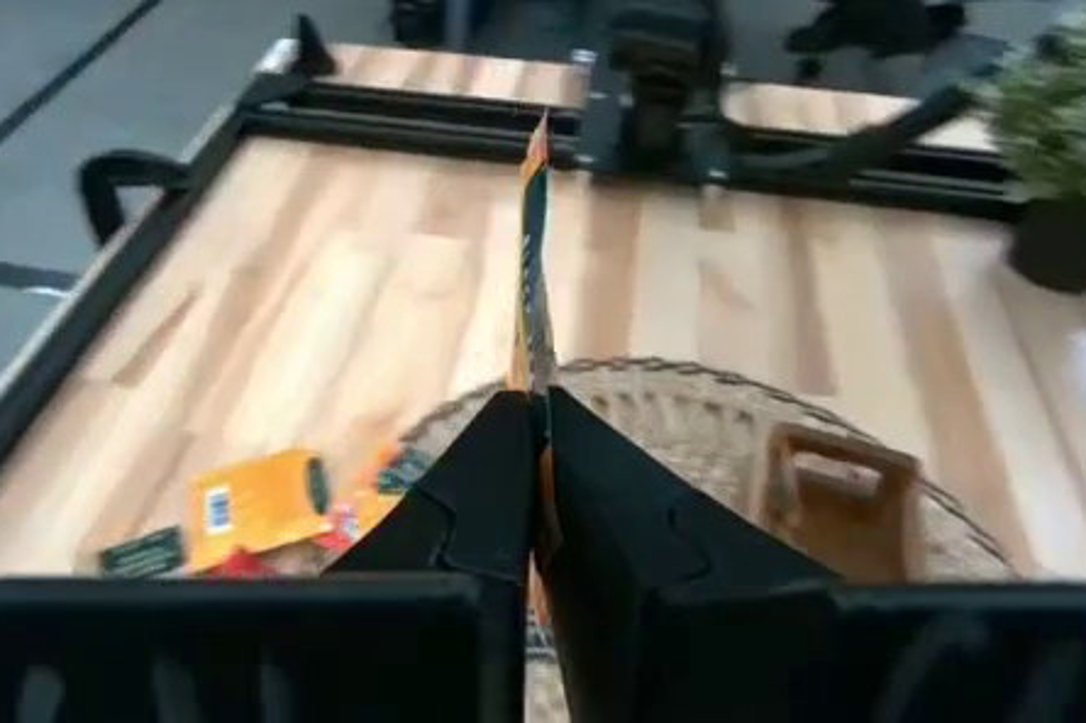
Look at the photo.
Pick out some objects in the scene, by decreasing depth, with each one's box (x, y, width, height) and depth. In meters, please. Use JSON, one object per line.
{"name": "wicker basket", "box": [403, 359, 615, 364], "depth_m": 0.484}
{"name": "red packet", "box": [315, 489, 85, 65], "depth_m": 0.425}
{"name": "brown wooden box", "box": [747, 423, 178, 161], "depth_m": 0.412}
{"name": "red packet", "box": [205, 547, 73, 32], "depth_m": 0.411}

